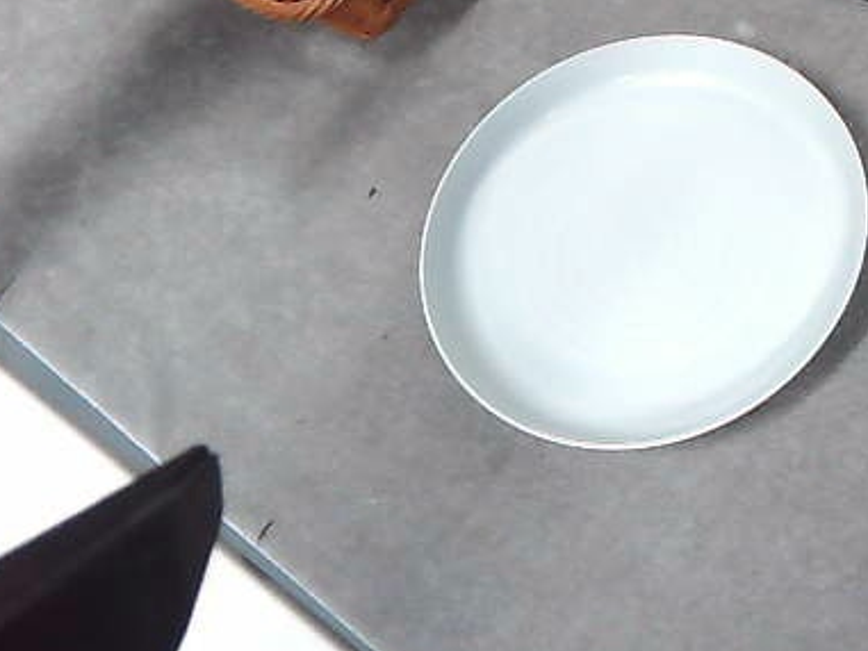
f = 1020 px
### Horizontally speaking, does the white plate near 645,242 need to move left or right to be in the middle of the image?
Left

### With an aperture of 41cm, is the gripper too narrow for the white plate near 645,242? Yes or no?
No

